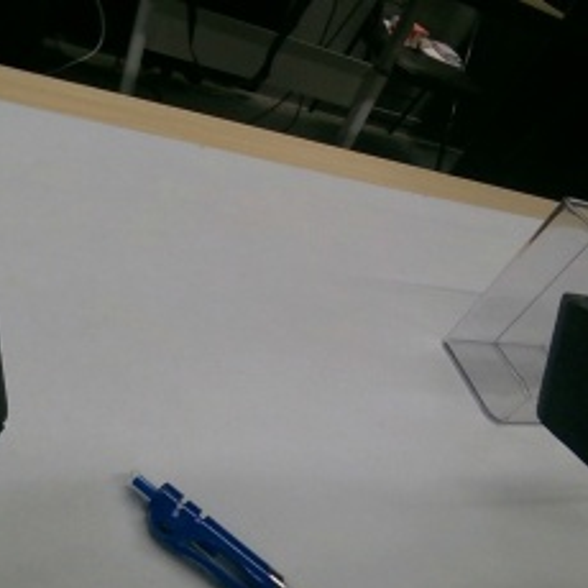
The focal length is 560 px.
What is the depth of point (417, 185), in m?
0.530
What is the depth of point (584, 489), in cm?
27.5
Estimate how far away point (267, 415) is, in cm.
23.9
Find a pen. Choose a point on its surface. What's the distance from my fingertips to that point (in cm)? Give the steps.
Where the fingertips would meet: at (285, 317), depth ≈ 11.2 cm
Pen: at (185, 530), depth ≈ 18.1 cm
Ahead = object depth − fingertip depth = 18.1 − 11.2 = 6.9 cm
Right of the fingertips ≈ -2.6 cm
Down from the fingertips ≈ 7.1 cm
Total distance = √(ahead² + right² + down²) = √(6.9² + (-2.6)² + 7.1²) = 10.2 cm
